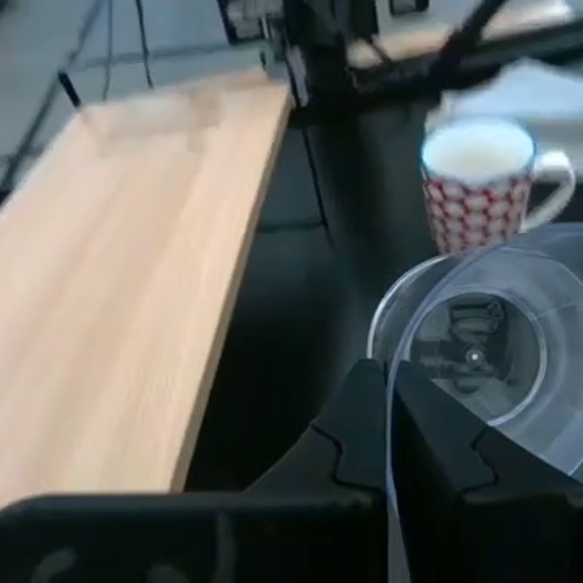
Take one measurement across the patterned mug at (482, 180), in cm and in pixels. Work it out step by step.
True size ≈ 10.8 cm
Opposite edges: (424, 192), (569, 163)
Size in pixels = √((569 - 424)² + (192 - 163)²) = 148 px
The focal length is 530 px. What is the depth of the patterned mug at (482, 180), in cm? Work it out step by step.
Distance = focal length · true size / size in pixels = 530 · 10.8 / 148 = 38.7 cm
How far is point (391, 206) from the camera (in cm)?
53.7
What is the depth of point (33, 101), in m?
2.900
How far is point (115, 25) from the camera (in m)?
3.428
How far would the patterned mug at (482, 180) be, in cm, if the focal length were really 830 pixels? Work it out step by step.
Distance = focal length · true size / size in pixels = 830 · 10.8 / 148 = 60.6 cm
